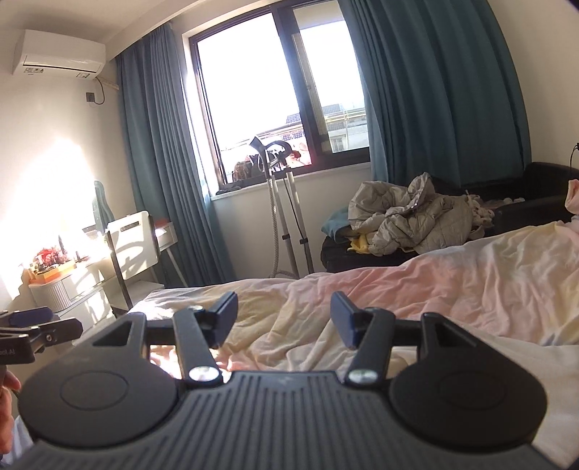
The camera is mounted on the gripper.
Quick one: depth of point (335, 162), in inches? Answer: 70.3 in.
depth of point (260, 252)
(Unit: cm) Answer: 200.7 cm.
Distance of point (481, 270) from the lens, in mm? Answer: 529 mm.
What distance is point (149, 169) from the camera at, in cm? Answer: 194.9 cm.
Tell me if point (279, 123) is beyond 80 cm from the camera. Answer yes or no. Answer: Yes.
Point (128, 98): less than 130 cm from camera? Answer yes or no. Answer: No.
